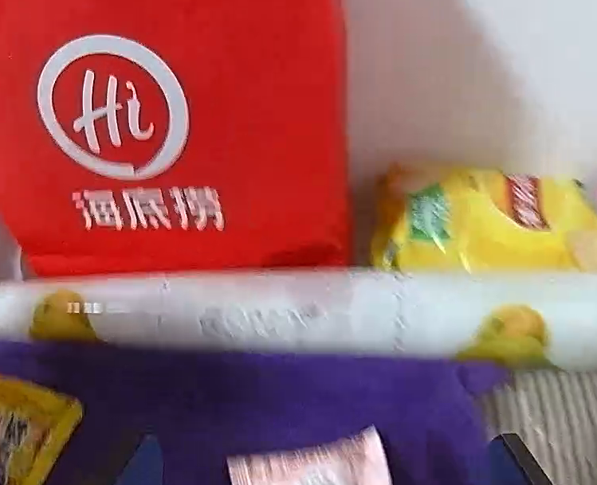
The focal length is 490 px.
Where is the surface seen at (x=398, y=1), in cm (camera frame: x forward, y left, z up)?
(29.4, -6.3, 16.1)

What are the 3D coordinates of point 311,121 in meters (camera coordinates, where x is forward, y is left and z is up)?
(0.228, -0.006, 0.057)

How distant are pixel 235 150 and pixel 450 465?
7.21 inches

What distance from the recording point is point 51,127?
9.27 inches

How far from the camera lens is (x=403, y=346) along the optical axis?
23.9 cm

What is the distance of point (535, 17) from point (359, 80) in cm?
13.4

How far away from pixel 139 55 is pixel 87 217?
4.59 inches

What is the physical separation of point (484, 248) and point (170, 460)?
0.224 meters

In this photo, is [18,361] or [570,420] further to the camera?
[18,361]

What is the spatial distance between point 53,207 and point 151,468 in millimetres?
225

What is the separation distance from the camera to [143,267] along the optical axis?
0.300 meters

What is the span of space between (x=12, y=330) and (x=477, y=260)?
0.292 meters

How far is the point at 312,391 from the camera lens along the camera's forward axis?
9.77 inches

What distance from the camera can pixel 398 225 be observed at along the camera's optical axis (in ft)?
0.999

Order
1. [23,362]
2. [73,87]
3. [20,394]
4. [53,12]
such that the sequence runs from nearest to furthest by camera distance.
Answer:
1. [53,12]
2. [73,87]
3. [20,394]
4. [23,362]

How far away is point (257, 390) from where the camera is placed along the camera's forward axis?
25.3cm

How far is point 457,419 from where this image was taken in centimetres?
21.3

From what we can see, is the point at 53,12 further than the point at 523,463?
Yes

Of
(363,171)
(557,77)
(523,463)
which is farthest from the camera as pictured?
(363,171)

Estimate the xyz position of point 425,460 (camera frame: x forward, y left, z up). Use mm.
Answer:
(216, -61, -105)

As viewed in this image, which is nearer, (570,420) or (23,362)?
(570,420)

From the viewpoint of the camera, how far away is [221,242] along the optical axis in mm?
280

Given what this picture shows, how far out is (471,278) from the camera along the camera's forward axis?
242 mm
